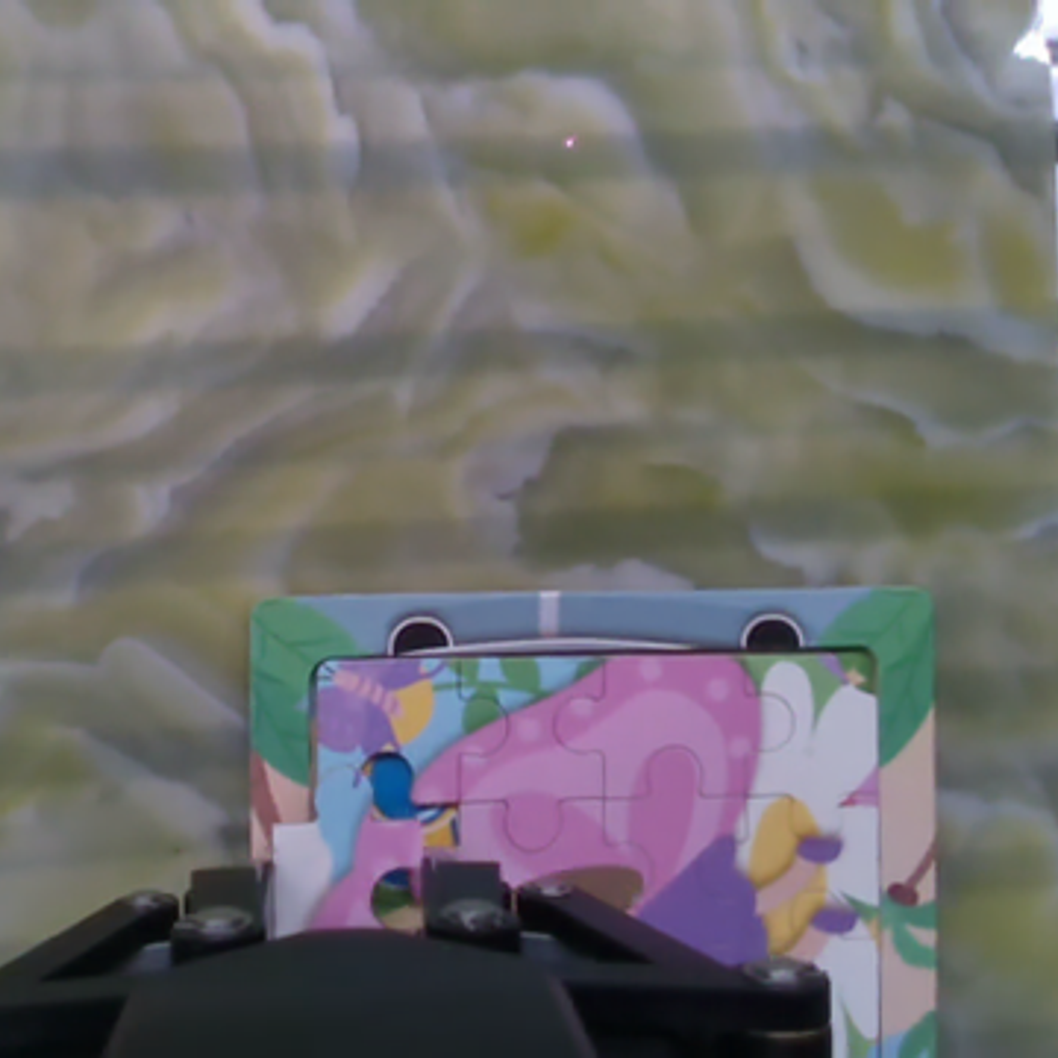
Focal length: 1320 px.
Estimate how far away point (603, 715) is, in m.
0.280
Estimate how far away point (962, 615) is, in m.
0.295
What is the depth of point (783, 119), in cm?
29.0
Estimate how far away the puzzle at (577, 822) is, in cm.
28.5
